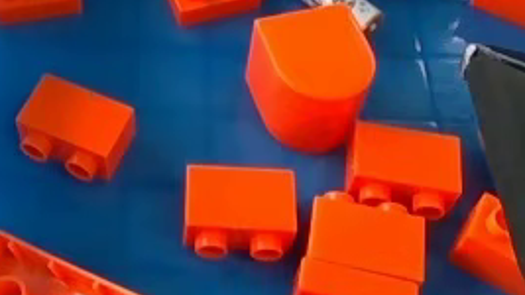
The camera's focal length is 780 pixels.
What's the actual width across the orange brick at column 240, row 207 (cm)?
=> 2.9cm
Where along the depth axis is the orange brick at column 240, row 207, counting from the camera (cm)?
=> 20.2cm
